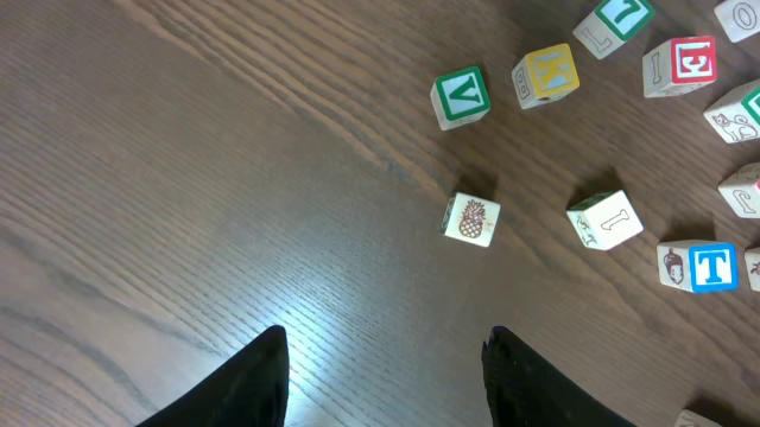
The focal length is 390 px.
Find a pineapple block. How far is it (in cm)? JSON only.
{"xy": [470, 218], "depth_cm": 25.2}
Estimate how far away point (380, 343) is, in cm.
28.4
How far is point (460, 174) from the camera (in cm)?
28.2
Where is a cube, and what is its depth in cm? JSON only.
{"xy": [602, 217], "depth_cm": 25.0}
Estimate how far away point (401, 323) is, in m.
0.284
